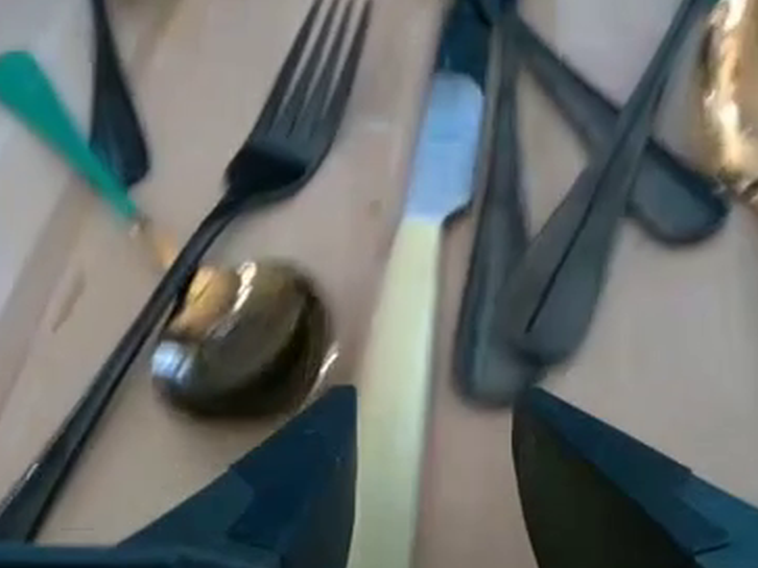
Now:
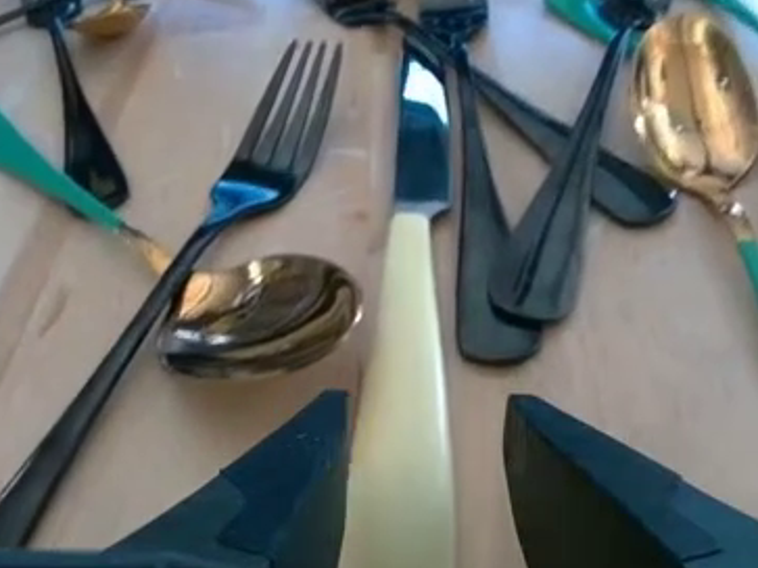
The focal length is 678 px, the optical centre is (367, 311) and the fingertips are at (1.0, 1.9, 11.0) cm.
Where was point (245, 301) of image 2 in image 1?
[231, 319]
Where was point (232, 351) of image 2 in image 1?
[212, 384]
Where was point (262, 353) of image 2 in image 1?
[239, 391]
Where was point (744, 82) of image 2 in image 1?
out of view
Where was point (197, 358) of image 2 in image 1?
[180, 385]
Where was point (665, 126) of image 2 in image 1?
[730, 122]
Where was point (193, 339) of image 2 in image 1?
[178, 358]
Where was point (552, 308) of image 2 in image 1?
[558, 343]
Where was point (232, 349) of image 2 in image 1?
[212, 382]
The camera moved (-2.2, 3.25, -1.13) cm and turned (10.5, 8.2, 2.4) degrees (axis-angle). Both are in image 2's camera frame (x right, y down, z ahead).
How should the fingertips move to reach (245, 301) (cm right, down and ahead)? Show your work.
Match in image 1: (231, 319)
Lens distortion: small
Corrected for the turn = (231, 319) rotated by (-10.5, -8.2, -2.4) degrees = (125, 456)
Disparity in y = 456 − 301 = 155 px
Pixels from centre = 456 − 311 = 145 px
Depth = (focal length × move down − pixels from centre × move ahead) ÷ disparity = (678 × 3.25 − 145 × (-1.13)) ÷ 155 = (2203.5 − (-163.85)) ÷ 155 = 2367.35 ÷ 155 = 15.3 cm
Right of the camera = (x − centre x) × depth ÷ focal length = (245 − 367) × 15.3 ÷ 678 = -2.8 cm
Down from the camera = (y − centre y) × depth ÷ focal length = (301 − 311) × 15.3 ÷ 678 = -0.2 cm
From the fingertips = (right, down, depth) − fingertips = (-2.8, -0.2, 15.3) − (1.0, 1.9, 11.0) = (-3.8, -2.1, 4.3) cm
Between the fingers? no
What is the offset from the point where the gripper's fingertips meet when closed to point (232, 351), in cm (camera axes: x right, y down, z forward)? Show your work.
Match in image 1: (212, 384)
Lens distortion: small
Corrected for the turn = (212, 384) rotated by (-10.5, -8.2, -2.4) degrees = (103, 530)
Disparity in y = 530 − 351 = 179 px
Pixels from centre = 530 − 311 = 219 px
Depth = (focal length × move down − pixels from centre × move ahead) ÷ disparity = (678 × 3.25 − 219 × (-1.13)) ÷ 179 = (2203.5 − (-247.47)) ÷ 179 = 2450.97 ÷ 179 = 13.7 cm
Right of the camera = (x − centre x) × depth ÷ focal length = (232 − 367) × 13.7 ÷ 678 = -2.7 cm
Down from the camera = (y − centre y) × depth ÷ focal length = (351 − 311) × 13.7 ÷ 678 = 0.8 cm
From the fingertips = (right, down, depth) − fingertips = (-2.7, 0.8, 13.7) − (1.0, 1.9, 11.0) = (-3.7, -1.1, 2.7) cm
Between the fingers? no
